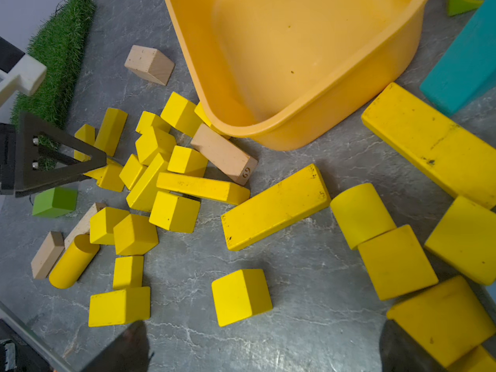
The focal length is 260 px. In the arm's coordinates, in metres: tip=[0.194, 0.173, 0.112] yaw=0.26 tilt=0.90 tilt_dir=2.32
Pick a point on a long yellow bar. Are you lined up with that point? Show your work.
Long yellow bar: at (297, 197)
Where the gripper would land if lowered vertically: (338, 310)
Offset right in the image ≈ -0.021 m
Offset up in the image ≈ 0.071 m
Image right, in the arm's axes = (cos(yaw), sin(yaw)) = (cos(0.26), sin(0.26)) = (0.966, 0.257)
Image up, in the arm's axes = (-sin(yaw), cos(yaw)) = (-0.257, 0.966)
Move = offset right * image right + offset up * image up = -0.021 * (0.966, 0.257) + 0.071 * (-0.257, 0.966) = (-0.039, 0.063) m
Goal = tip + move = (0.194, 0.173) + (-0.039, 0.063) = (0.155, 0.236) m
Distance to move = sqrt((-0.039)^2 + 0.063^2) = 0.074 m
Lined up (within 0.02 m)? 0.074 >= 0.02, so no
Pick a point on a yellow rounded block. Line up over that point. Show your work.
Yellow rounded block: at (357, 206)
Where the gripper would land if lowered vertically: (338, 310)
Offset right in the image ≈ 0.024 m
Offset up in the image ≈ 0.058 m
Image right, in the arm's axes = (cos(yaw), sin(yaw)) = (cos(0.26), sin(0.26)) = (0.966, 0.257)
Image up, in the arm's axes = (-sin(yaw), cos(yaw)) = (-0.257, 0.966)
Move = offset right * image right + offset up * image up = 0.024 * (0.966, 0.257) + 0.058 * (-0.257, 0.966) = (0.008, 0.062) m
Goal = tip + move = (0.194, 0.173) + (0.008, 0.062) = (0.202, 0.235) m
Distance to move = sqrt(0.008^2 + 0.062^2) = 0.063 m
Lined up before the move (within 0.02 m)? 0.063 >= 0.02, so no
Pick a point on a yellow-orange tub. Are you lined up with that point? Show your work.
Yellow-orange tub: at (299, 34)
Where the gripper would land if lowered vertically: (338, 310)
Offset right in the image ≈ -0.016 m
Offset up in the image ≈ 0.216 m
Image right, in the arm's axes = (cos(yaw), sin(yaw)) = (cos(0.26), sin(0.26)) = (0.966, 0.257)
Image up, in the arm's axes = (-sin(yaw), cos(yaw)) = (-0.257, 0.966)
Move = offset right * image right + offset up * image up = -0.016 * (0.966, 0.257) + 0.216 * (-0.257, 0.966) = (-0.071, 0.205) m
Goal = tip + move = (0.194, 0.173) + (-0.071, 0.205) = (0.123, 0.378) m
Distance to move = sqrt((-0.071)^2 + 0.205^2) = 0.217 m
Lined up (within 0.02 m)? 0.217 >= 0.02, so no
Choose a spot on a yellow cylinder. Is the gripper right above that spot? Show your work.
Yellow cylinder: at (80, 253)
Where the gripper would land if lowered vertically: (338, 310)
Offset right in the image ≈ -0.291 m
Offset up in the image ≈ 0.040 m
Image right, in the arm's axes = (cos(yaw), sin(yaw)) = (cos(0.26), sin(0.26)) = (0.966, 0.257)
Image up, in the arm's axes = (-sin(yaw), cos(yaw)) = (-0.257, 0.966)
Move = offset right * image right + offset up * image up = -0.291 * (0.966, 0.257) + 0.040 * (-0.257, 0.966) = (-0.291, -0.036) m
Goal = tip + move = (0.194, 0.173) + (-0.291, -0.036) = (-0.097, 0.137) m
Distance to move = sqrt((-0.291)^2 + (-0.036)^2) = 0.293 m
Lined up (within 0.02 m)? 0.293 >= 0.02, so no
